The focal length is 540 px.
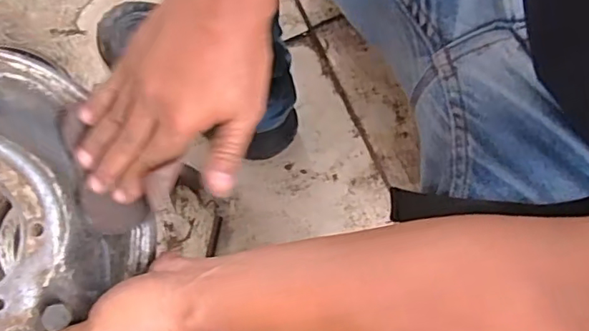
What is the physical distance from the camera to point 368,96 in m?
0.74

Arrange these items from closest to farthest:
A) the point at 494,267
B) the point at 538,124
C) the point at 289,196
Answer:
the point at 494,267 < the point at 538,124 < the point at 289,196

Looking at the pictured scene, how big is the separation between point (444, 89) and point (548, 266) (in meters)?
0.17

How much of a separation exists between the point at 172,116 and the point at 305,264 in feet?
0.40

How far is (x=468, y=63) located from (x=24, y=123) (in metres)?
0.31

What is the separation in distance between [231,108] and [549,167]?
0.19 meters

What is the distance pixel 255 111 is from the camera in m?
0.34

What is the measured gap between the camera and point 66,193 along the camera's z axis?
0.38 metres

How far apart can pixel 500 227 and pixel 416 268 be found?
4.7cm

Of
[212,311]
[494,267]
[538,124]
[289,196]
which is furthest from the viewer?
[289,196]

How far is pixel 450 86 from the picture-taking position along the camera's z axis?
1.271ft

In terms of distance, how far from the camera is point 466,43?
1.233 ft

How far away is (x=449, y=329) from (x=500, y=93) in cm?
16.8

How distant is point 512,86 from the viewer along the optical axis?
36.1 centimetres

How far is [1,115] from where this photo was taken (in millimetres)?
383

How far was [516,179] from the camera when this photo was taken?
0.34 metres

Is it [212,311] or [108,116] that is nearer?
[212,311]

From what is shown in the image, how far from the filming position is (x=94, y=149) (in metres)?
0.37

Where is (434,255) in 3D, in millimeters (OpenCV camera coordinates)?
(68, 46, 278)

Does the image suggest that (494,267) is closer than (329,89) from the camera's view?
Yes

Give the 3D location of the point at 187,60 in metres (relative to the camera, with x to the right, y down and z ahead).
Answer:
(-0.065, -0.062, 0.325)

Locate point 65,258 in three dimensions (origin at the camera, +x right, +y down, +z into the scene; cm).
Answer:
(-16.3, 6.6, 36.6)

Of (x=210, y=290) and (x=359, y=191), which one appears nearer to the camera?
(x=210, y=290)
